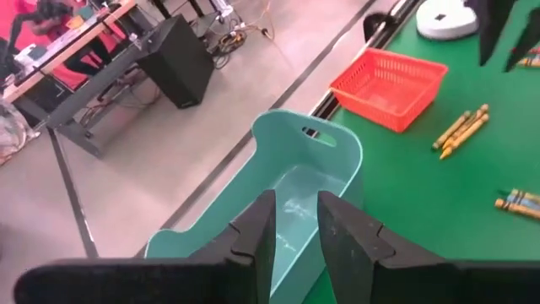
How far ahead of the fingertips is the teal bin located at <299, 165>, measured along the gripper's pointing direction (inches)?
Only counting the approach direction, the teal bin located at <299, 165> is forward of the fingertip plane by 13.1 inches.

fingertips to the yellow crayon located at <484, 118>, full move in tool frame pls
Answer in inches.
The hand-frame displacement from the fingertips to the yellow crayon located at <484, 118> is 11.3 inches to the right, 1.1 inches down and 11.0 inches forward.

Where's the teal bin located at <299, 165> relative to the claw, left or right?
For alignment with the teal bin located at <299, 165>, the direction of travel is right.

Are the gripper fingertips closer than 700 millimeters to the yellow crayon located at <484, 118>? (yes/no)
yes

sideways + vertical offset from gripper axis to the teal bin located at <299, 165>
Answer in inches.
To line the gripper up with the teal bin located at <299, 165> in its own frame, it should move 1.3 inches to the right and 4.7 inches down.

